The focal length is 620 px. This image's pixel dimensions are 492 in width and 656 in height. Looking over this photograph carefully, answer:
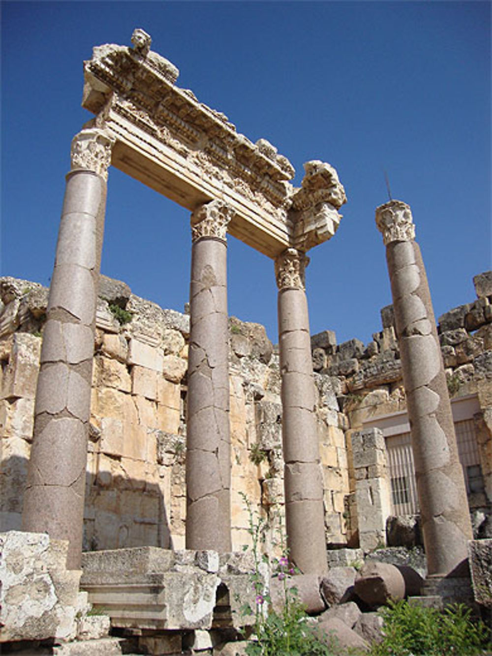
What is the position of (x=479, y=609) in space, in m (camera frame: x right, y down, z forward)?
(3.06, 3.69, 8.07)

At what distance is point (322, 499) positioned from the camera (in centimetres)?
1149

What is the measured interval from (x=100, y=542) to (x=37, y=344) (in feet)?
13.3

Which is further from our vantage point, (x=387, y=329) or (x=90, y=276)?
(x=387, y=329)

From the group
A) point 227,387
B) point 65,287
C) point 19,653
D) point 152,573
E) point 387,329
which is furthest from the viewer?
point 387,329

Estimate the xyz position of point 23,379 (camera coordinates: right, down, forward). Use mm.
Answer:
(-4202, 968, 11672)

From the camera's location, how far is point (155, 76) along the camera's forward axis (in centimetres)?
1104

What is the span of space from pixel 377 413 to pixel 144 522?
873cm

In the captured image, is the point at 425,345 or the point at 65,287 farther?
the point at 425,345

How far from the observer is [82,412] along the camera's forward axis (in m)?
8.33

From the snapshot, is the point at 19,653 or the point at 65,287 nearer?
the point at 19,653

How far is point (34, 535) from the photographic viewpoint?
18.1ft

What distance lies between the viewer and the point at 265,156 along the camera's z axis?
13258mm

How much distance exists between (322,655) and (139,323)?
9512 mm

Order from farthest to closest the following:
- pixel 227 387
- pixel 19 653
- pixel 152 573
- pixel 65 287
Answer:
pixel 227 387, pixel 65 287, pixel 152 573, pixel 19 653

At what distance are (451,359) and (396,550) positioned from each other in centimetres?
716

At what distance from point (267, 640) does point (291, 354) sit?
707cm

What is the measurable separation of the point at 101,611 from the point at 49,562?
3.36 feet

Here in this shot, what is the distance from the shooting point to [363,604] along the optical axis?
9016 mm

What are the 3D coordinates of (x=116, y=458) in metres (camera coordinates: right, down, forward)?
(-2.70, 2.74, 12.91)

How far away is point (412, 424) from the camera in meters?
10.6

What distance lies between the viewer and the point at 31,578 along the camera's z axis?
5301 millimetres

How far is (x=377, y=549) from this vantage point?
45.2 ft
